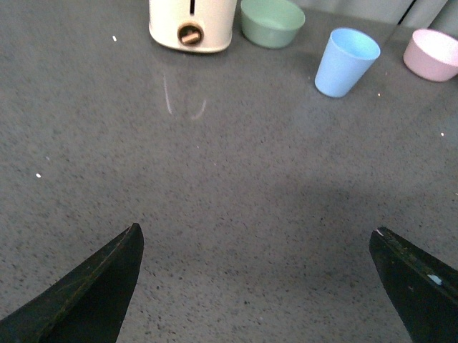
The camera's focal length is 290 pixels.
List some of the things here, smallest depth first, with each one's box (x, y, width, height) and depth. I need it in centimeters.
1. blue cup: [315, 28, 66, 69], 41.1 cm
2. cream toaster: [149, 0, 88, 53], 41.4 cm
3. pink bowl: [404, 29, 54, 52], 58.3 cm

